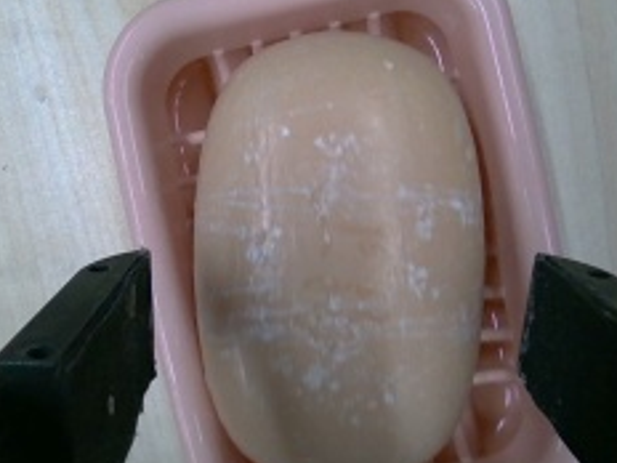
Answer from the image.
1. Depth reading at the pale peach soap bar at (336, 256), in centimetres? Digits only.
10.6
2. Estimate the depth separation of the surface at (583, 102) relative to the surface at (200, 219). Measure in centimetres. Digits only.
3.6
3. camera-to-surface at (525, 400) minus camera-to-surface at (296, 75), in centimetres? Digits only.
2.2
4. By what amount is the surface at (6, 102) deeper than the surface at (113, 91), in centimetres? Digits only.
3.4
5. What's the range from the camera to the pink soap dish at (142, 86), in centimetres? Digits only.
11.5
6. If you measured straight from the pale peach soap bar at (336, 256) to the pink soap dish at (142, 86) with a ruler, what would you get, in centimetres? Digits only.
5.2
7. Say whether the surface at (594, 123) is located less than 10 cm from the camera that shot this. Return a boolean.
false
